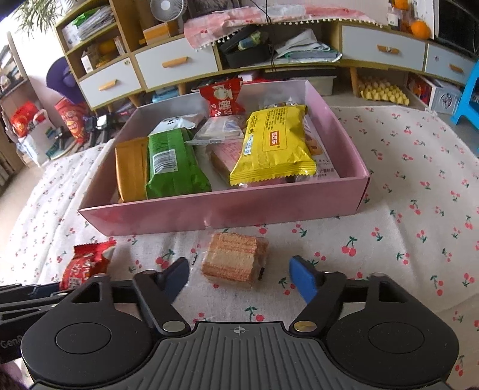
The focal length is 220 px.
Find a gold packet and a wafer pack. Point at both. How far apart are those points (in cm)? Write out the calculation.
Gold packet: pixel (131, 169), depth ≈ 20.7 cm
Wafer pack: pixel (235, 259), depth ≈ 15.0 cm
Difference across the image ≈ 13.1 cm
Depth difference = 20.7 - 15.0 = 5.7 cm
Straight-line distance = √(difference across the image² + depth difference²) = √(13.1² + 5.7²) = 14.3 cm
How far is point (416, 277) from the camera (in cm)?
13.0
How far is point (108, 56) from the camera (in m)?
0.846
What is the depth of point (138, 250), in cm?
18.6
